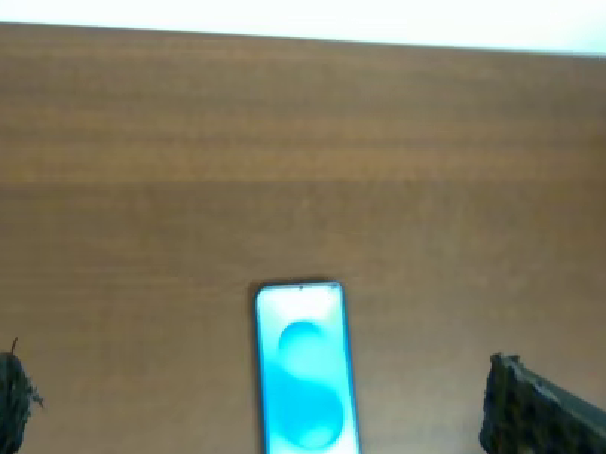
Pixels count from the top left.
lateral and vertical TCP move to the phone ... 36 millimetres right, 231 millimetres down.
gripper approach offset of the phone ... 206 millimetres.
